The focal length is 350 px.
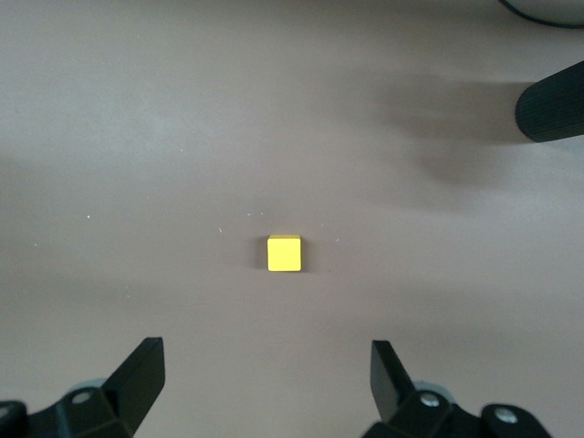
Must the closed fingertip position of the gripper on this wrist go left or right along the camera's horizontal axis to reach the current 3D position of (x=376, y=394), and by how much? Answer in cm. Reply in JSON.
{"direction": "right", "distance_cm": 4.4}

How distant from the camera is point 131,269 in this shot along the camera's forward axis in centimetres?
58.8

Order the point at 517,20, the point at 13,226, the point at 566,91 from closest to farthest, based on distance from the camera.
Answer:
the point at 566,91 → the point at 517,20 → the point at 13,226

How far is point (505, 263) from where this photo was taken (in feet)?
1.91

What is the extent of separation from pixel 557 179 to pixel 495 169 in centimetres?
10.2

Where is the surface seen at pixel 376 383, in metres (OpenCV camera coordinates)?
(0.032, 0.063, 0.136)

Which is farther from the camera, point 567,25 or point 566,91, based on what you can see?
point 567,25

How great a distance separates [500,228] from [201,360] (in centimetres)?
55.0

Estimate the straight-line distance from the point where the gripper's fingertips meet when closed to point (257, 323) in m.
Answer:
0.45

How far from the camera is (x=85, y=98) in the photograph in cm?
56.2

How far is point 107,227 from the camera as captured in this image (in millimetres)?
582

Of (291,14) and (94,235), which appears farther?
(94,235)

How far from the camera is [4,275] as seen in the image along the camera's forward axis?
23.25 inches

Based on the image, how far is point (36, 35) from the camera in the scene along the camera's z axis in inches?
21.77

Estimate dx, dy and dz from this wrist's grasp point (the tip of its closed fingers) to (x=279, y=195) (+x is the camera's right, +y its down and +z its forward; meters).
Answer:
(-0.013, -0.100, 0.412)

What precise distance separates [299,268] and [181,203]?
22.2 cm

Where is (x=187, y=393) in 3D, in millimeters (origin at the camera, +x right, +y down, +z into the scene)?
(-185, 301, 609)

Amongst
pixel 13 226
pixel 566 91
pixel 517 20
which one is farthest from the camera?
pixel 13 226

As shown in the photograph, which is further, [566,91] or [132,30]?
[132,30]

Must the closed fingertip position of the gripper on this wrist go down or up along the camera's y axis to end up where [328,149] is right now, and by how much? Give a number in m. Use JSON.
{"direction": "up", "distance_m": 0.174}

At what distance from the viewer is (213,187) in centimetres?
57.4

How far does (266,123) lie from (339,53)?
0.521 ft

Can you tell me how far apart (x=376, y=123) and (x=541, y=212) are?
12.19 inches

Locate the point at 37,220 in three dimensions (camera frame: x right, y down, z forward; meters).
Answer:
(-0.426, 0.000, 0.581)

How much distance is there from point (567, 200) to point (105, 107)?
76.5 centimetres

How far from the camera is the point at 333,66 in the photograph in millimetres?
555

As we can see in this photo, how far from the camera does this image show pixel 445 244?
0.58 metres
